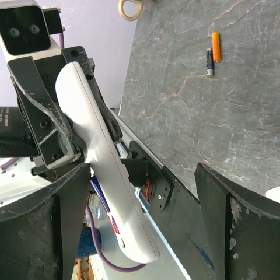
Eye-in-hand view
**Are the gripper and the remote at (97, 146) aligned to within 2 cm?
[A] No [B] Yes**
A

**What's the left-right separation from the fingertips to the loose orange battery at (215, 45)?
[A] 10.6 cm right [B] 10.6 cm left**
A

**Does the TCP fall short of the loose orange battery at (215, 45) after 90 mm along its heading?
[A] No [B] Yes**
B

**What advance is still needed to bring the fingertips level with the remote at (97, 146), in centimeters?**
0.7 cm.

